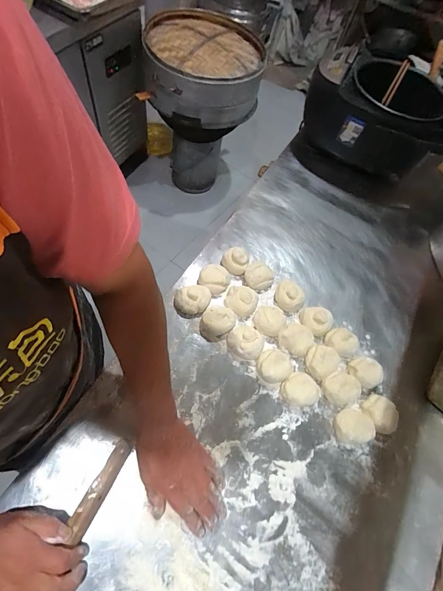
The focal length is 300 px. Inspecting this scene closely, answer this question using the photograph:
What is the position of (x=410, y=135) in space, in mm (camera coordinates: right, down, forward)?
(378, -319, 624)

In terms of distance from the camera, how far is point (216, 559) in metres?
0.40

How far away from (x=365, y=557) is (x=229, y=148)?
185.6 centimetres

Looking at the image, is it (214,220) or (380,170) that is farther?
(214,220)

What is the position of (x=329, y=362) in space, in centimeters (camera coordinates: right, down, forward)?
(18.4, 11.6, 52.2)

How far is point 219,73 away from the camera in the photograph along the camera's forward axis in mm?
1052

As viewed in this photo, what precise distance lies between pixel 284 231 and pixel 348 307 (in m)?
0.21

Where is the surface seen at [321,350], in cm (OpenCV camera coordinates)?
(17.3, 9.6, 53.1)

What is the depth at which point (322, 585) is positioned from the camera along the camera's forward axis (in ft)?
1.32

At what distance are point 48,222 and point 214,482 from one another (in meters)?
0.40

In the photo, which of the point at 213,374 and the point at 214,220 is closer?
the point at 213,374

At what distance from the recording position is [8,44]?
0.437ft

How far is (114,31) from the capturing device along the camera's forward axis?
1015 millimetres

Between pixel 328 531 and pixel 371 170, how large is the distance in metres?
0.73

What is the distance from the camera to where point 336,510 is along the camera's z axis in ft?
1.46

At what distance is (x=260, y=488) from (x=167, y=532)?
0.14 m

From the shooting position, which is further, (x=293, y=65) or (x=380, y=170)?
(x=293, y=65)

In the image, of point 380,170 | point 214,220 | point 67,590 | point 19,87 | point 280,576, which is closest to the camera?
point 19,87

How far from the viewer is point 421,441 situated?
1.663ft

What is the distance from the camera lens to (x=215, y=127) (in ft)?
3.88

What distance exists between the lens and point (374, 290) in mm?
607

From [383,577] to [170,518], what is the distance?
0.991ft

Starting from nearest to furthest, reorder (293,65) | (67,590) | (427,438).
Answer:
(67,590)
(427,438)
(293,65)
